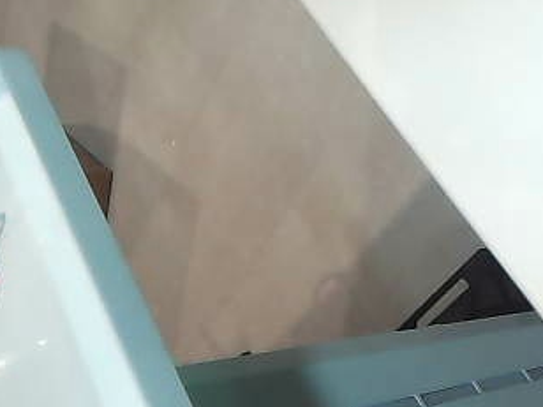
Input: Range to point [205, 298]? A rough figure will do. Spell it out.
Output: five feet
Input: How far is point [170, 150] from where the picture was taken? A rough figure will do. Spell it out.
Output: five feet
Input: Checking: how far is point [7, 41] from my camera right now? A rough figure will do. Spell it out.
Output: seven feet
Input: Which one's further back, point [290, 273] or point [43, 261]?
Output: point [290, 273]
Input: Any idea how far point [170, 150] is from point [205, 298]? A rough figure will do. Spell it out.
Output: one foot
Input: what is distance of point [323, 90] to the camera
A rough figure will do. Spell it out.
Output: four feet
Input: Let me know the depth of point [173, 319]. A rough figure will do. Spell it out.
Output: six feet
